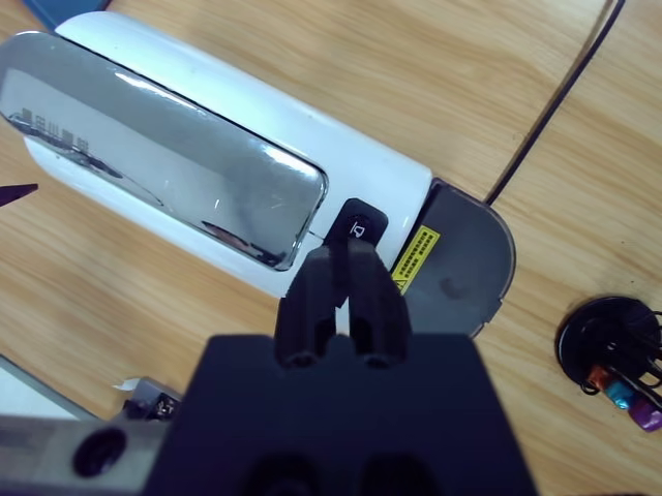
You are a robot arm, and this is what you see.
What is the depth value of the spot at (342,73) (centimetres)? 32.7
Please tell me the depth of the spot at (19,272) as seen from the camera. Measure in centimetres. 41.7
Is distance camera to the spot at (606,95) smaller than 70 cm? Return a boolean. True
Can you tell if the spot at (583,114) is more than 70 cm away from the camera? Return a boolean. False
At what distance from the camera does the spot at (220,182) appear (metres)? 0.134
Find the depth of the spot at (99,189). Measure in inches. 5.9
